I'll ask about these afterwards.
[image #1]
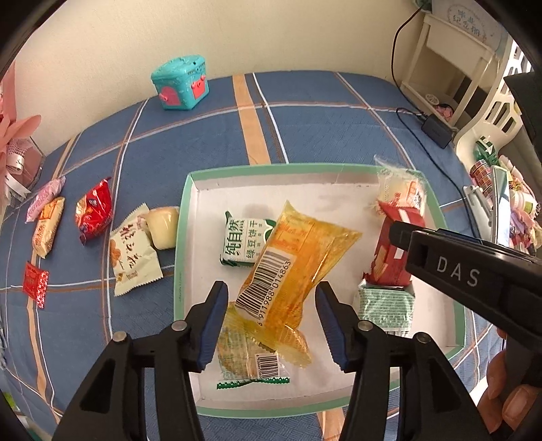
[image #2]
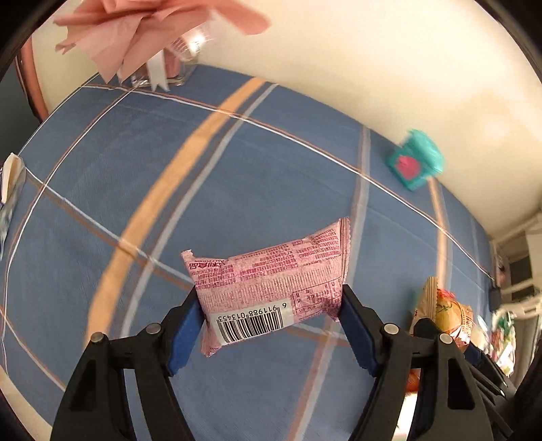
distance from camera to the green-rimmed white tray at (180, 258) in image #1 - 16.9 cm
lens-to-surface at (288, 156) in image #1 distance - 24.6 cm
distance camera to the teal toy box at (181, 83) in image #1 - 24.1 cm
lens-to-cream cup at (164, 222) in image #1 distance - 17.9 cm
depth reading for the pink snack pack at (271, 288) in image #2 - 9.2 cm
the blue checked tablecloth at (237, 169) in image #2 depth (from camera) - 23.2 cm
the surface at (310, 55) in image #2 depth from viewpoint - 29.8 cm
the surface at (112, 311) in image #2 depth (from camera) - 14.3 cm
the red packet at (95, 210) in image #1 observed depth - 17.6 cm
